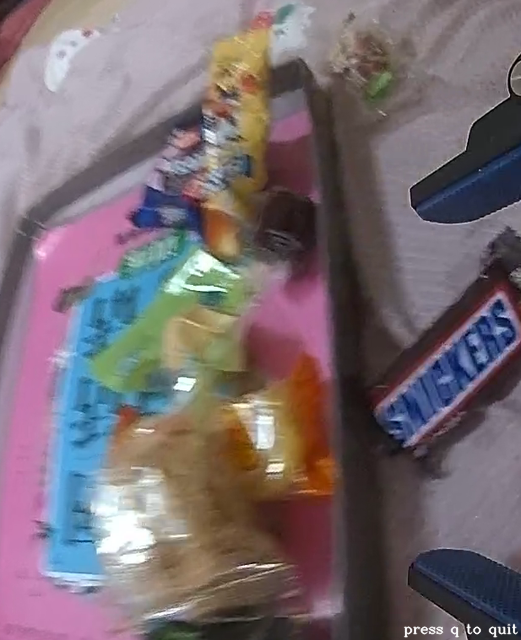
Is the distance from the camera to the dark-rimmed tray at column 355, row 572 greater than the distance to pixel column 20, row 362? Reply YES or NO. NO.
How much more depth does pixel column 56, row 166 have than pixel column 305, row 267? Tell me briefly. About 0.163 m further away.
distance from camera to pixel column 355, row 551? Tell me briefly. Depth: 0.132 m.
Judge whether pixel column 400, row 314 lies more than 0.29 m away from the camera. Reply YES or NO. NO.
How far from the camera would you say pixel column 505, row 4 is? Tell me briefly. Close to 0.228 m.
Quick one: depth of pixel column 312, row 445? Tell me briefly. 0.160 m.
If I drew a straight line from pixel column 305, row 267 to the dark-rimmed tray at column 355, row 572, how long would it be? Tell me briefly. Roughly 0.129 m in a straight line.
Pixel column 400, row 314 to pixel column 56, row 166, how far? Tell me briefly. It's about 0.316 m.
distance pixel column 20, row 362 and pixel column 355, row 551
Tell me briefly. 0.253 m or so.
